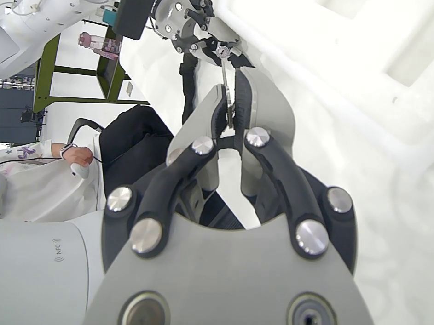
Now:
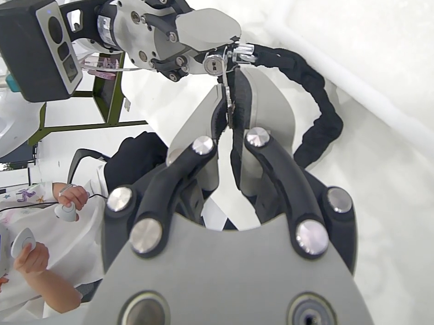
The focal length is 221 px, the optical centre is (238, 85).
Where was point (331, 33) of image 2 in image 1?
[255, 8]
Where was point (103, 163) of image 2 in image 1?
[99, 132]
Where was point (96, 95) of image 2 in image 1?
[99, 75]
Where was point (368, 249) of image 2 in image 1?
hidden
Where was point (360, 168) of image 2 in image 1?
hidden
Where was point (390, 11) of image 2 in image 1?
out of view
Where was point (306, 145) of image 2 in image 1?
hidden
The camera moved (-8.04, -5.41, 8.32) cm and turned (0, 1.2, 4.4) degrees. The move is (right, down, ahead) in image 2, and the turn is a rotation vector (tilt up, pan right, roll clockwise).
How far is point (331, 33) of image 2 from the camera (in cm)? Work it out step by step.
Same point in image 1: (255, 8)
Lens distortion: small
Corrected for the turn = (255, 8) rotated by (0, -1.2, -4.4) degrees = (244, 7)
Parallax in x = 244 - 331 = -87 px
Pixels from centre = 244 - 238 = 6 px
Depth = (focal length * move right - pixels from centre * move ahead) / parallax = (221 * (-8.04) - 6 * 8.32) / (-87) = (-1776.84 - 49.92) / (-87) = -1826.76 / (-87) = 21.0 cm
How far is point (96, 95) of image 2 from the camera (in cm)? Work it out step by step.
Same point in image 1: (99, 75)
Lens distortion: small
Corrected for the turn = (99, 75) rotated by (0, -1.2, -4.4) degrees = (92, 86)
Parallax in y = 86 - 95 = -9 px, too small to triangulate
Depth by eye ~ 128.0 cm
